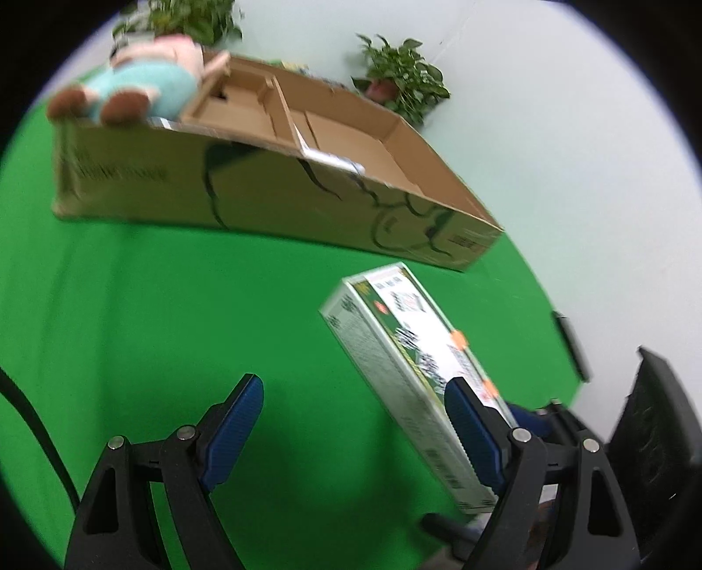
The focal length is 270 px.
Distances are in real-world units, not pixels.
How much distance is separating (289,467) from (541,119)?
37.21 inches

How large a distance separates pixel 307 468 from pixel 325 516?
28mm

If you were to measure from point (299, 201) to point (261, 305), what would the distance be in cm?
7.1

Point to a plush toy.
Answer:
[141,88]

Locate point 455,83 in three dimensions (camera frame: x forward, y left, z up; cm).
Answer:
(75.5, -40.9, 88.7)

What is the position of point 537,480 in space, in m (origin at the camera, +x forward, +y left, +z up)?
(0.048, -0.049, -0.047)

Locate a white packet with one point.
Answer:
[334,160]

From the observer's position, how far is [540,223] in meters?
0.57

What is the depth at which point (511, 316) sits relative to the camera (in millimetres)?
344

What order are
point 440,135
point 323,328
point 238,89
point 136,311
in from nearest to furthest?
point 136,311
point 323,328
point 238,89
point 440,135

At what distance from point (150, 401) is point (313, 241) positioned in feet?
0.52

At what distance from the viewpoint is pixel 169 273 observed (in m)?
0.13

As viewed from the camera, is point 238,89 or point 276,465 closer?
point 276,465

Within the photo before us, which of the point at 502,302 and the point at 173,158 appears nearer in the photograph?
the point at 173,158

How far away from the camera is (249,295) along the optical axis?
153 mm

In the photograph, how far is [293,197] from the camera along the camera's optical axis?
0.16 metres

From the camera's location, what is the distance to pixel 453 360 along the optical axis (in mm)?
159

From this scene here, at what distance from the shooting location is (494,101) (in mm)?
631

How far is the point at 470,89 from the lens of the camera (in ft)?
2.30
